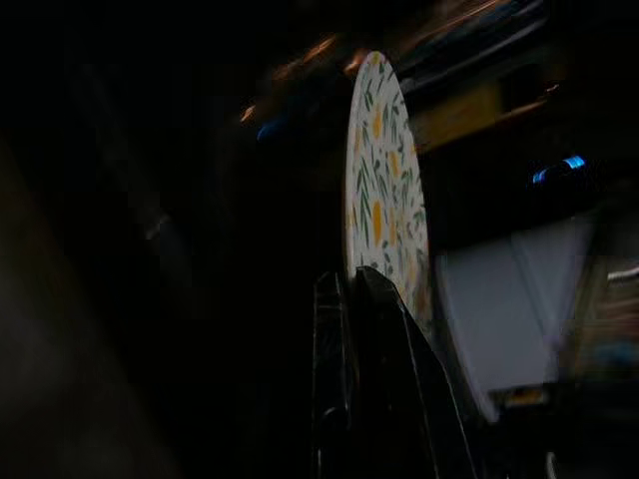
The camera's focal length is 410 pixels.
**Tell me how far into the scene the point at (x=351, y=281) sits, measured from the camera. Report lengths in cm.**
10 cm

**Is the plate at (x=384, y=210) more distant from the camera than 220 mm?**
no

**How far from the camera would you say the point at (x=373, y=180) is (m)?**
0.15 m

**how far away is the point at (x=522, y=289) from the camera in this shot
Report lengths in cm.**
46 cm

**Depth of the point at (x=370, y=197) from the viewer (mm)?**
146 mm

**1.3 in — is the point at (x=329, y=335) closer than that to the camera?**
no

